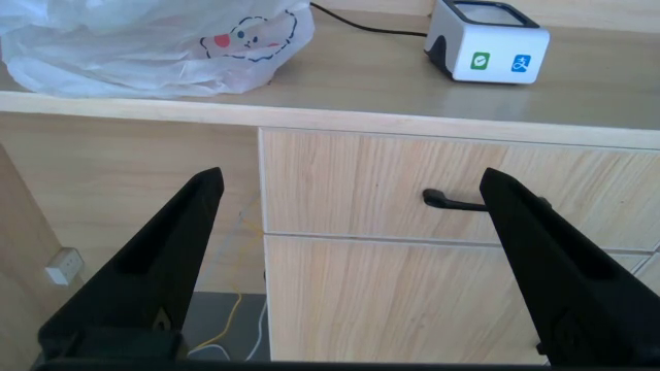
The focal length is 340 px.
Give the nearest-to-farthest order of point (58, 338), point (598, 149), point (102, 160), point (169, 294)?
point (58, 338), point (169, 294), point (598, 149), point (102, 160)

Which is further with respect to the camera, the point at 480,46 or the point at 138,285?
the point at 480,46

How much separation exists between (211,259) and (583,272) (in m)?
1.052

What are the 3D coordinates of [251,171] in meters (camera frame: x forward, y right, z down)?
(0.834, -0.207, -0.054)

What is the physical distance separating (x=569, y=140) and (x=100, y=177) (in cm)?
100.0

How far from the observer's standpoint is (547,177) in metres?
0.324

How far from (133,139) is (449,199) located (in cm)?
76.1

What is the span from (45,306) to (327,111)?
1177 millimetres

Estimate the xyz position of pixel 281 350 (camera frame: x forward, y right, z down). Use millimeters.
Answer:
(505, -81, 238)

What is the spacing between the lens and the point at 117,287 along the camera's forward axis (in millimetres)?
74

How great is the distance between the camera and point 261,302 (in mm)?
1103

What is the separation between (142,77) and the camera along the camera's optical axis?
24.9 cm

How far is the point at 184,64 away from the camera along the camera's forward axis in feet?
0.827

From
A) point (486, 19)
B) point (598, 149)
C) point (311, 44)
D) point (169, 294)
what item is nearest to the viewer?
point (169, 294)

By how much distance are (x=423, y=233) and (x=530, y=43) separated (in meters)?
0.221

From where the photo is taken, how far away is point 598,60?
0.485 m

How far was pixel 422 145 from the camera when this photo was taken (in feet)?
0.963

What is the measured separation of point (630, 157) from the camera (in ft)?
1.022

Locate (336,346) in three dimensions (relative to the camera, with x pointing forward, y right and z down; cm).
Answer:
(49.9, 0.4, 22.9)

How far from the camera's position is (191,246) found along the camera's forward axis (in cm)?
10.3

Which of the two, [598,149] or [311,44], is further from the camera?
[311,44]

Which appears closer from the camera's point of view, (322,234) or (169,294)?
(169,294)

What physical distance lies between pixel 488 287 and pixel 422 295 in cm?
8.5
